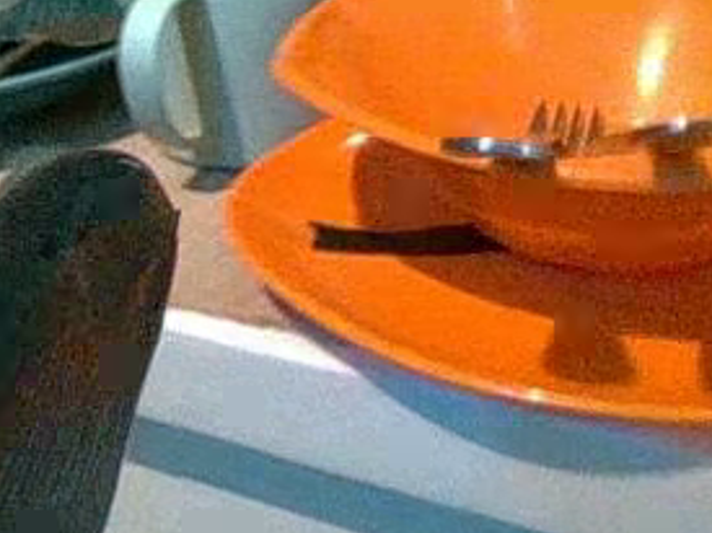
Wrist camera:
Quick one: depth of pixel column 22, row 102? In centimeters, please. 37.7 centimeters
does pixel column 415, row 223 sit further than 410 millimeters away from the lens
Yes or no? no
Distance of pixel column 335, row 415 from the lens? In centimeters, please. 26.6 centimeters
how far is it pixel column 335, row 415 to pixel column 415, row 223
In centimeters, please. 6.5 centimeters
